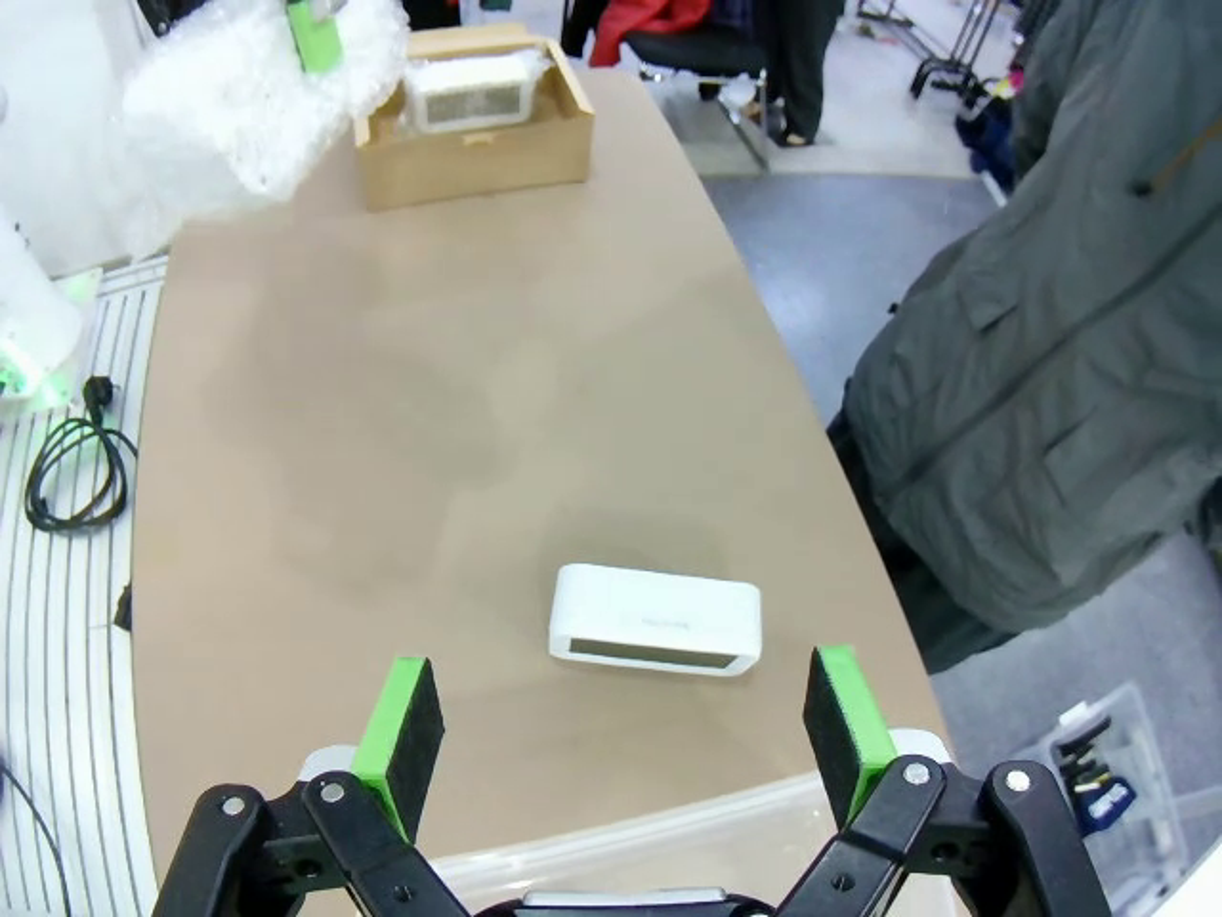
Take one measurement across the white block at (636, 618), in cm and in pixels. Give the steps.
True span ≈ 13.3 cm
Edges: (552, 609), (761, 633)
Span in pixels = sqrt((761 - 552)^2 + (633 - 609)^2) = 210 px
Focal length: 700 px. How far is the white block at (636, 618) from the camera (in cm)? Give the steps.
Distance from the camera = focal length * true span / span in pixels = 700 * 13.3 / 210 = 44.3 cm
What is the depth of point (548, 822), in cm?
42.0
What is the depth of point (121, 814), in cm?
48.1
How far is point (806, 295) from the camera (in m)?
1.94
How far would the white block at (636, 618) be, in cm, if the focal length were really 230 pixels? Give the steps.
Distance from the camera = focal length * true span / span in pixels = 230 * 13.3 / 210 = 14.6 cm
